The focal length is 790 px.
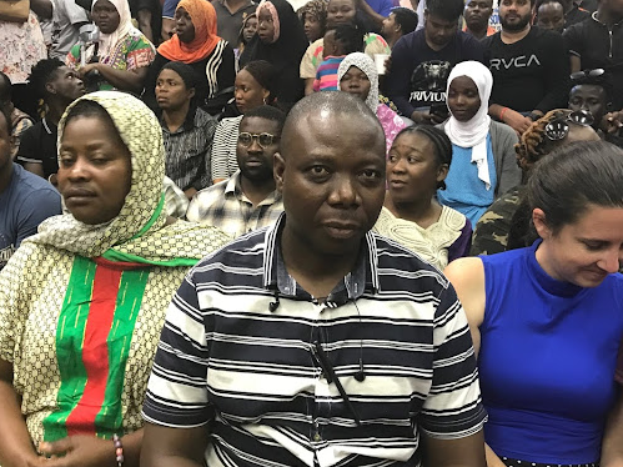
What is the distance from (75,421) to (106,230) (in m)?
0.40

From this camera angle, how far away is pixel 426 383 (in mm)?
1290

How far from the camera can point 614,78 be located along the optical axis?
14.7 feet

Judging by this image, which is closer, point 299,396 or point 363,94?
point 299,396

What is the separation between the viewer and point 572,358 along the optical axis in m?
1.57

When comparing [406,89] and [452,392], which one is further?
[406,89]

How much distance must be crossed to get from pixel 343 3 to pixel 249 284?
4267 mm

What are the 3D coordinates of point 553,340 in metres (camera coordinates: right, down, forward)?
(0.47, 0.21, 1.59)

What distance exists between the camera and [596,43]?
456 cm

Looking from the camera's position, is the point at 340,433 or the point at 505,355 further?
the point at 505,355

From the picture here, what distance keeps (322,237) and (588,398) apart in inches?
26.3

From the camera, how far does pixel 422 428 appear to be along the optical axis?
1.34 metres

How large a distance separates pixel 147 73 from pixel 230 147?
1263mm

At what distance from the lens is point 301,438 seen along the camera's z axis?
127 cm

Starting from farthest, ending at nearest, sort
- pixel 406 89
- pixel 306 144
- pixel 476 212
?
1. pixel 406 89
2. pixel 476 212
3. pixel 306 144

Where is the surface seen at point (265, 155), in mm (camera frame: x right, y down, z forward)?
(-175, -295, 2964)

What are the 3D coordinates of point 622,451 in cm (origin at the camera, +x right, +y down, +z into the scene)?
(60, 42, 159)

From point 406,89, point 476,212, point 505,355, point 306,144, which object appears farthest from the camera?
point 406,89

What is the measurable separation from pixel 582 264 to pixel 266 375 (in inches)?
26.3

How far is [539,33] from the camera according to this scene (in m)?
4.40

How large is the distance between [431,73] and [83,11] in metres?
3.26

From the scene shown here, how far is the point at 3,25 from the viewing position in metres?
4.74

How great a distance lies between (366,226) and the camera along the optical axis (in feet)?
4.16
